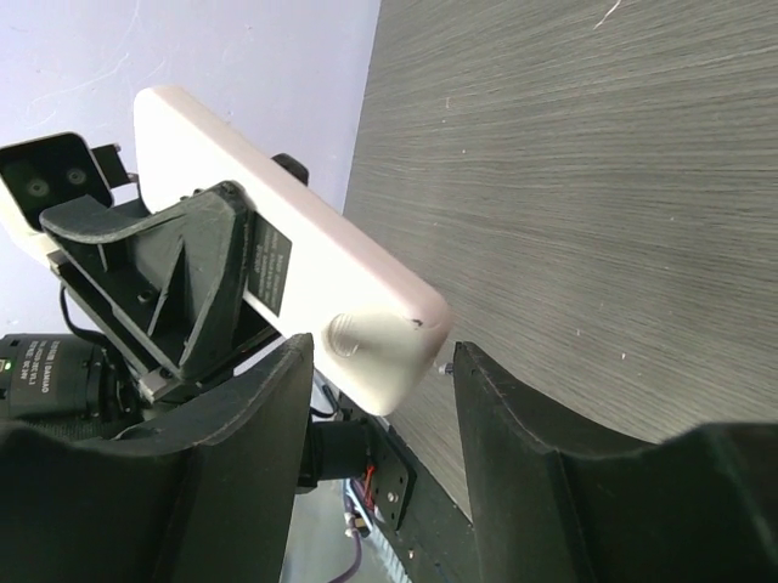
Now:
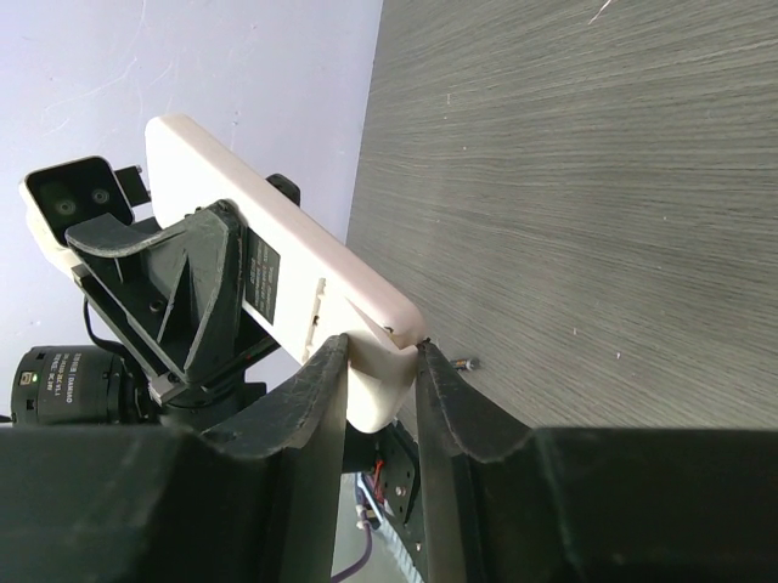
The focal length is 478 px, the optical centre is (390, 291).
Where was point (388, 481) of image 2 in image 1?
[379, 487]
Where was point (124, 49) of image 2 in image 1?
[116, 43]
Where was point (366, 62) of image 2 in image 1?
[361, 67]
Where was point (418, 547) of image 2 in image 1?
[411, 554]
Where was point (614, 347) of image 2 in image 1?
[619, 348]
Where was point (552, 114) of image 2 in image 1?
[555, 117]
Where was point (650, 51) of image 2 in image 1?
[657, 55]
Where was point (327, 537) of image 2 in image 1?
on the gripper
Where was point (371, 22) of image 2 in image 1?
[367, 27]
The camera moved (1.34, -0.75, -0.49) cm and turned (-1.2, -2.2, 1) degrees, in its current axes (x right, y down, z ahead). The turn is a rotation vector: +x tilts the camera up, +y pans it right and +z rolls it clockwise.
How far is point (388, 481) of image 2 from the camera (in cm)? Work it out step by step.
In image 1: (379, 487)
Lens distortion: small
Without the rotation = (379, 487) rotated by (1.2, 2.2, -1) degrees = (401, 475)
Disparity in x = 401 − 388 = 13 px
Pixels from centre = 401 − 390 = 11 px
Depth = (focal length × move right − pixels from centre × move ahead) / disparity = (478 × 1.34 − 11 × (-0.49)) / 13 = (640.52 − (-5.39)) / 13 = 645.91 / 13 = 49.7 cm
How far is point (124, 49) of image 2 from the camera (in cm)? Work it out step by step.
In image 1: (116, 43)
Lens distortion: small
Without the rotation = (116, 43) rotated by (1.2, 2.2, -1) degrees = (133, 40)
Disparity in x = 133 − 124 = 9 px, too small to triangulate
Depth by eye ≈ 59.5 cm
